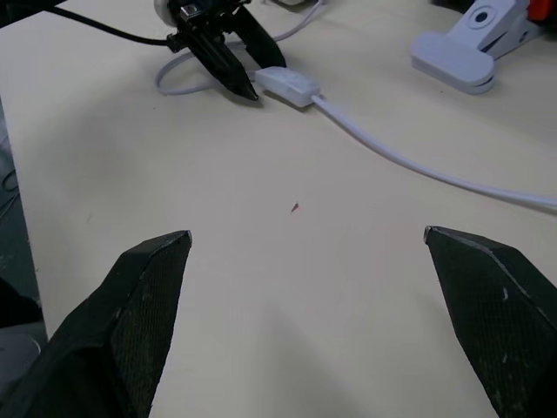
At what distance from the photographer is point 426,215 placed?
0.633ft

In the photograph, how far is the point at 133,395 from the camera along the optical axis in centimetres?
6.3

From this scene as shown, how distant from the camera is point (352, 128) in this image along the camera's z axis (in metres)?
0.248

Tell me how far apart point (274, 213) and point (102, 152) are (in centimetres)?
17.1

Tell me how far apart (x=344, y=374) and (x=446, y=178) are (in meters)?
0.127

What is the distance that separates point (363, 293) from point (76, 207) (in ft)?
0.709

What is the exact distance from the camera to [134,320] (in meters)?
0.064

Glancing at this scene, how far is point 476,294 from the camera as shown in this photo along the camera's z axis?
0.076 m

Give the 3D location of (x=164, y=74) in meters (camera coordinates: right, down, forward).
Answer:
(-0.113, -0.137, 0.348)

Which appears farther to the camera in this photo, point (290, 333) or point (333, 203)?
point (333, 203)

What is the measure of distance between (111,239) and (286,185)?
0.407 feet

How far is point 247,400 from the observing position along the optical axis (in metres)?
0.151

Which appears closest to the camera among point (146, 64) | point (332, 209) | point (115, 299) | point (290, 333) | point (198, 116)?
point (115, 299)

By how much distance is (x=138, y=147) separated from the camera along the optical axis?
0.932 feet

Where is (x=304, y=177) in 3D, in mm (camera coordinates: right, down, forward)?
(20, -21, 231)

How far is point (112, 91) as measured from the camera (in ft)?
1.134

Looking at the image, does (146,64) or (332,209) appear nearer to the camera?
(332,209)

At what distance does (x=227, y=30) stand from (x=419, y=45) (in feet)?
0.543

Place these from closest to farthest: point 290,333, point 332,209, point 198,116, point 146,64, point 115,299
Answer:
point 115,299, point 290,333, point 332,209, point 198,116, point 146,64

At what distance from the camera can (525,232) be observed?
17.4 centimetres

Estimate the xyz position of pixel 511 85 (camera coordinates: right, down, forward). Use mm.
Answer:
(171, -89, 246)

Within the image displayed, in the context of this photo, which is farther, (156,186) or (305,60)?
(305,60)

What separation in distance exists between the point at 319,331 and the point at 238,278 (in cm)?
5.3
